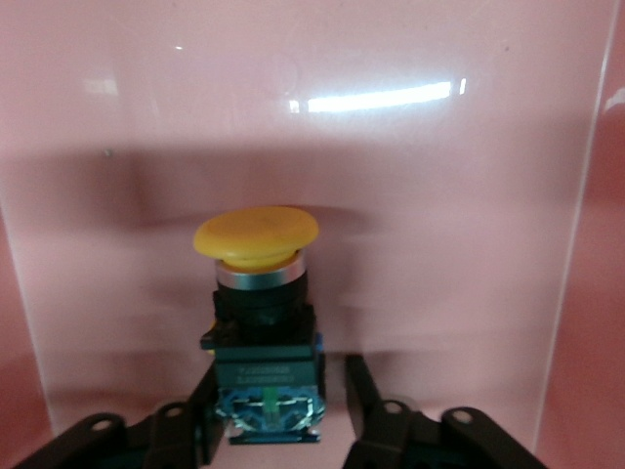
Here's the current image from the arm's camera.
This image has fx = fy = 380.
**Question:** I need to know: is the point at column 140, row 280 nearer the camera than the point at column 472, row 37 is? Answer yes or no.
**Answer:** no

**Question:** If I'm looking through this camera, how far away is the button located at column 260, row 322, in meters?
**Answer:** 0.116 m

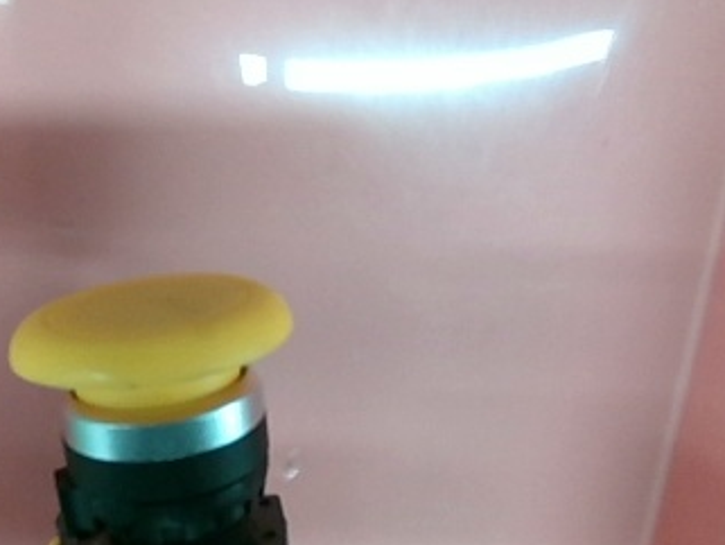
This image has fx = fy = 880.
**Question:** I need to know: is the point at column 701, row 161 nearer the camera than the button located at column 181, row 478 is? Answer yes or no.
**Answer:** no

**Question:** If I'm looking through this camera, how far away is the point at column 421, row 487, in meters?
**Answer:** 0.257 m

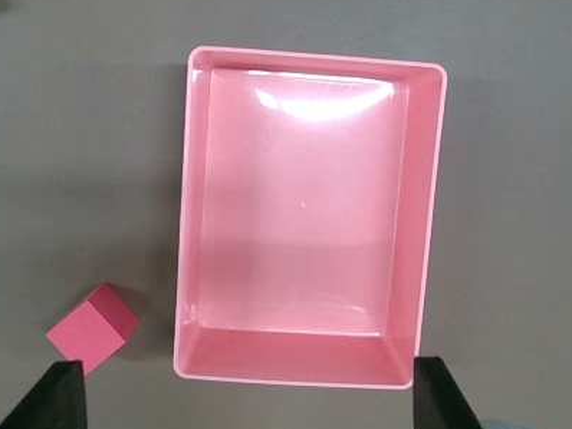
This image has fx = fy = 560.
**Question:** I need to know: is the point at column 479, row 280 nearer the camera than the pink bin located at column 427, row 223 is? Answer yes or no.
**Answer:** no

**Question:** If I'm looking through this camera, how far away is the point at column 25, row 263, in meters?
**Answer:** 0.632 m

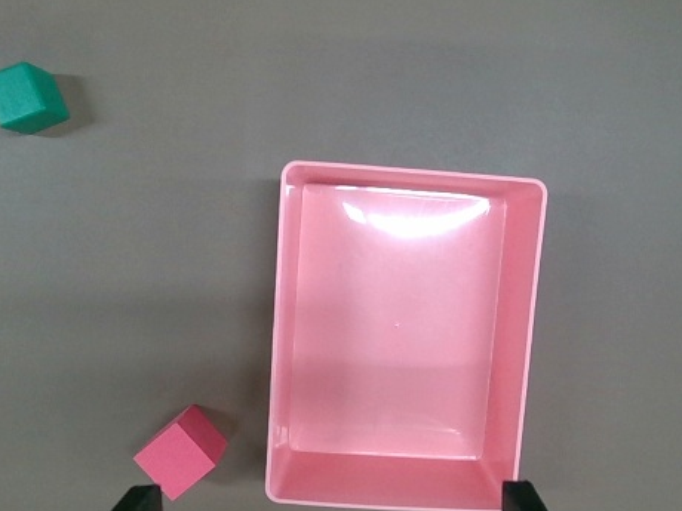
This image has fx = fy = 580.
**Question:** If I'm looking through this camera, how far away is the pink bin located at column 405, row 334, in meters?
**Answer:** 0.620 m

